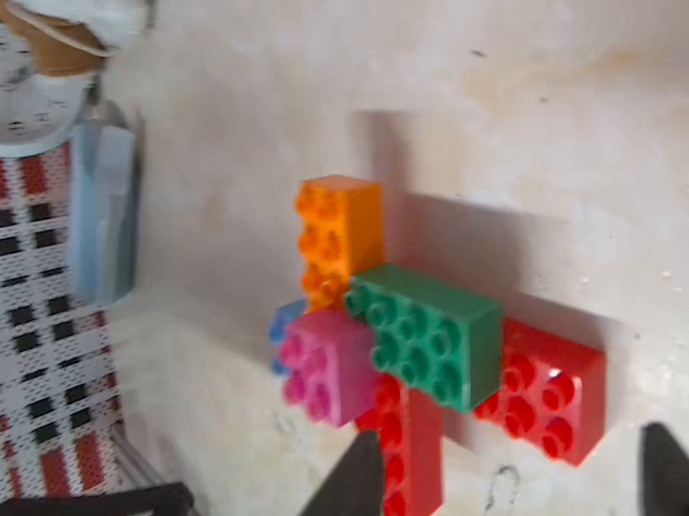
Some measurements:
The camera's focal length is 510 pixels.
**Question:** Please give distance of the spot at pixel (274,424) from the spot at pixel (153,55). Answer in cm. Tell me briefly.
**Answer:** 27.9 cm or so.

**Question:** For this image, is the camera closer to the spot at pixel (221,5) or not, when compared with the spot at pixel (274,424)?
**Answer:** yes

**Question:** Camera distance of the spot at pixel (298,294), in cm? Answer in a sentence.
**Answer:** That's 33.8 cm.

**Question:** What distance separates the spot at pixel (415,60) from the camera, in cm? Tell me briefly.
**Answer:** Somewhere near 21.1 cm.

